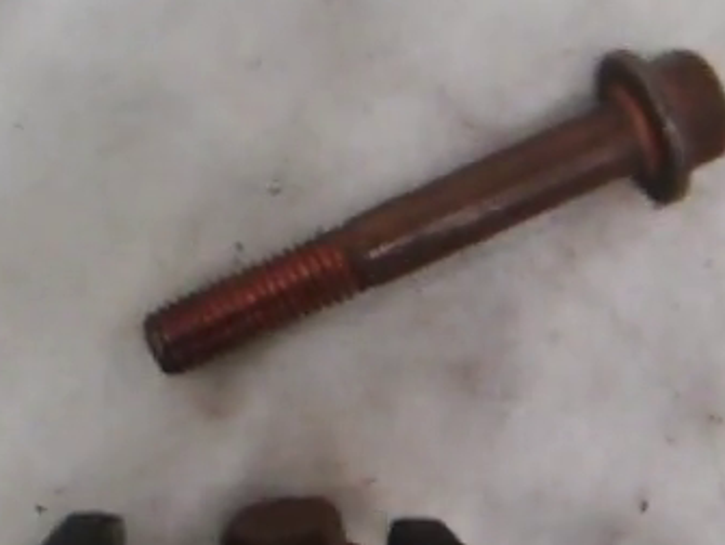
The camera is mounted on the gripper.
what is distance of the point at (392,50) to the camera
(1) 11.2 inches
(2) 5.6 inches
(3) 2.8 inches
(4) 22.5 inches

(2) 5.6 inches

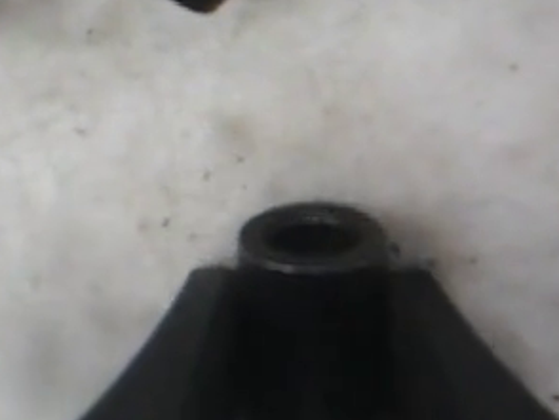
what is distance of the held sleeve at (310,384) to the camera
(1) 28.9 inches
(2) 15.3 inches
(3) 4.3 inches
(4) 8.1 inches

(3) 4.3 inches

